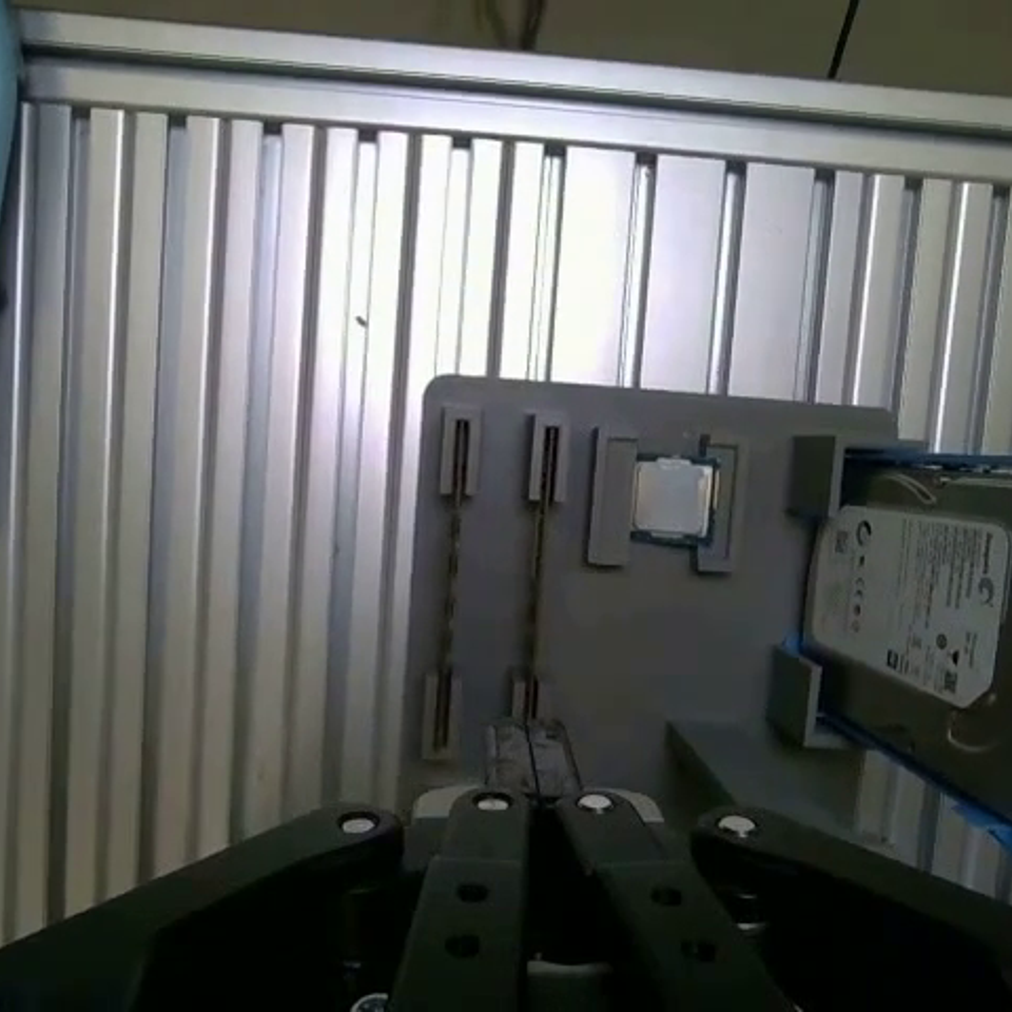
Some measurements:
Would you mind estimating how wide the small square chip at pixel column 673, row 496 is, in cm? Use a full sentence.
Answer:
A gripper closing on the small square chip at pixel column 673, row 496 needs an opening of about 3.3 cm.
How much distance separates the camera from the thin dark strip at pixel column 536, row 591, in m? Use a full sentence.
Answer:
From the lens, the thin dark strip at pixel column 536, row 591 is about 0.355 m away.
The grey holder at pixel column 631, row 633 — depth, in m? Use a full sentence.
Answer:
From where the picture was taken, the grey holder at pixel column 631, row 633 is about 0.362 m away.
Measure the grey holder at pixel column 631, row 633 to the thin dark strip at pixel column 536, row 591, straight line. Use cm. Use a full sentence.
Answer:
The grey holder at pixel column 631, row 633 and the thin dark strip at pixel column 536, row 591 sit about 4.7 cm from each other.
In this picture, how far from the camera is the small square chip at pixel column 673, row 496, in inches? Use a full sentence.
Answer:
In this image, the depth of the small square chip at pixel column 673, row 496 is roughly 13.8 in.
